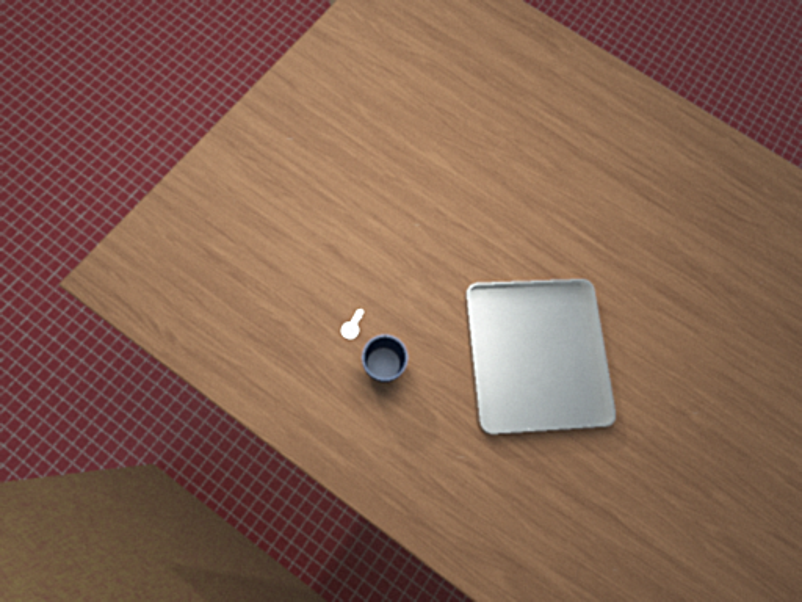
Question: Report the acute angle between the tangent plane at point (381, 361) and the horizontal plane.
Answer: Around 0°

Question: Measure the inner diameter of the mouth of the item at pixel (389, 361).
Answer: Around 49mm

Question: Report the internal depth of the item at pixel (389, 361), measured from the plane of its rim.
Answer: Around 60mm

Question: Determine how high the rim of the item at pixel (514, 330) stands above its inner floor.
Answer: Around 21mm

